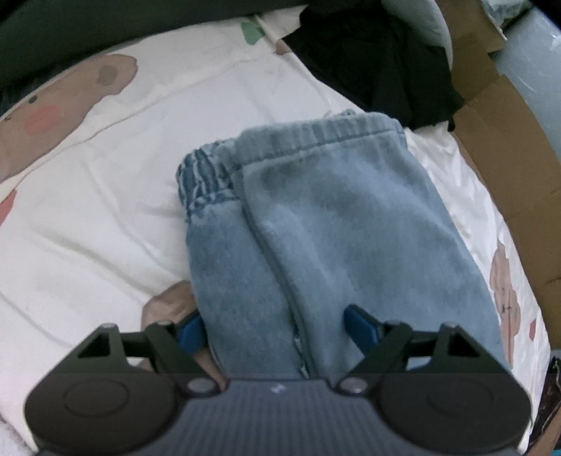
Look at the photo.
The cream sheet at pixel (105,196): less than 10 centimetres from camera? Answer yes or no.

No

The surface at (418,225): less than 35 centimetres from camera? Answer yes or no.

Yes

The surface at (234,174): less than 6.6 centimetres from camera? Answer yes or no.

No

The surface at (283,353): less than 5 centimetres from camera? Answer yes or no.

No

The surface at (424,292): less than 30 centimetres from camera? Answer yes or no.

Yes

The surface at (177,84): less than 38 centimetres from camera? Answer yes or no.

Yes

